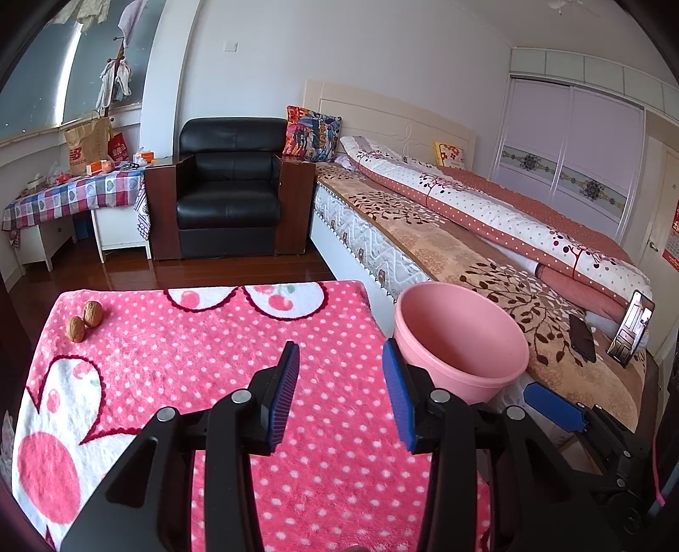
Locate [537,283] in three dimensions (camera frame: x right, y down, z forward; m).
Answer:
(0.508, 0.009, 0.535)

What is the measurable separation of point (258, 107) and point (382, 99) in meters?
0.96

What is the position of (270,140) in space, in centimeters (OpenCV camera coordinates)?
(-46.3, -92.4, 151.9)

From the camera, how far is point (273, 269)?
1349mm

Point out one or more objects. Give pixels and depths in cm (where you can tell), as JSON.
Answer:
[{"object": "black armchair", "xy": [229, 191], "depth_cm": 127.6}, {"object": "pink dotted blanket", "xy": [212, 361], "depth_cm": 26.0}, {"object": "dark phone", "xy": [582, 338]}, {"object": "bed", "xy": [425, 238], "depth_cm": 68.7}]

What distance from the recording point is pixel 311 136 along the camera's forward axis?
5.058 feet

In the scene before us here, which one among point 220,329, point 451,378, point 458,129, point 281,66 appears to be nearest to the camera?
point 451,378

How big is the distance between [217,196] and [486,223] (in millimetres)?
1229

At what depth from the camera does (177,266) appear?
4.027ft

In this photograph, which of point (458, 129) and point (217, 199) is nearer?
point (217, 199)

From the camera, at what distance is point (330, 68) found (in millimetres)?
1498

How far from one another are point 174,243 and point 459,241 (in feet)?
4.36

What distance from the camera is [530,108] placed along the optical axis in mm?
1847

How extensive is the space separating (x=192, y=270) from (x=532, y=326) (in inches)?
55.83

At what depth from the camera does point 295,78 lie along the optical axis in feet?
4.84

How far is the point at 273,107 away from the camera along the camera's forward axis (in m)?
1.55

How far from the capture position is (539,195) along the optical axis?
2.06 metres

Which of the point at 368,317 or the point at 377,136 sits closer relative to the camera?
the point at 368,317
